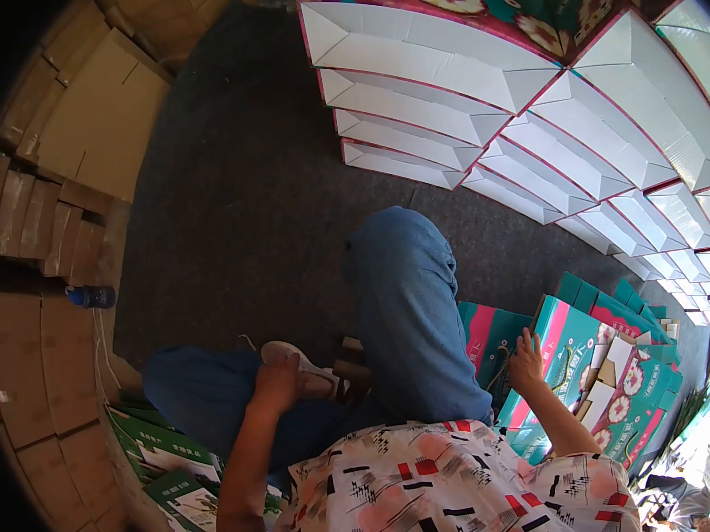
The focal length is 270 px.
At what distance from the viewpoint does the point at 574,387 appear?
19.06 inches

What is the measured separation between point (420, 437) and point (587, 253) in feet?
2.908

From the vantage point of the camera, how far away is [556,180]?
0.492 metres

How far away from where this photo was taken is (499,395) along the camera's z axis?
0.562m

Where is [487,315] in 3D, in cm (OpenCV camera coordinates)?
(32.1, 12.0, 60.3)

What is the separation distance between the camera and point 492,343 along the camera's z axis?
59.7cm

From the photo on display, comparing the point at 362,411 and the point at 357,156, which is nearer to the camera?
the point at 362,411

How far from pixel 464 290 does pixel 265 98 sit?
2.903 feet

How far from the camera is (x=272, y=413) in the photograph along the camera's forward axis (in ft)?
1.141

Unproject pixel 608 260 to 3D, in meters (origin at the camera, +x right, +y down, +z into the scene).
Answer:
(0.916, -0.035, 0.674)

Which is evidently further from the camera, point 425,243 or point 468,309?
point 468,309

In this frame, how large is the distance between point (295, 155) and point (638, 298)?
3.768ft

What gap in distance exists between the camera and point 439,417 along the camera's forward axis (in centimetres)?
31.6

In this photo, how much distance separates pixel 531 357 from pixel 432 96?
52.7cm

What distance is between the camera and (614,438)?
39.1cm

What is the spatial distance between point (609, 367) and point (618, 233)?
0.397 meters

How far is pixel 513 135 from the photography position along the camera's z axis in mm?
443

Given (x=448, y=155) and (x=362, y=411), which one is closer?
(x=362, y=411)

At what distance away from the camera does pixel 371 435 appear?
0.924 feet

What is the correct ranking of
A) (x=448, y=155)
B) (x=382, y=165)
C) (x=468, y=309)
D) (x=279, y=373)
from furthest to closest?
(x=382, y=165), (x=468, y=309), (x=448, y=155), (x=279, y=373)

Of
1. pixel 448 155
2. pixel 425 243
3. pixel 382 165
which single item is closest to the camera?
pixel 425 243

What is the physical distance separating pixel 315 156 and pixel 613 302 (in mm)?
989

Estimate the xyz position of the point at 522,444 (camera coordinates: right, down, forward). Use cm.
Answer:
(41.5, 45.4, 48.4)
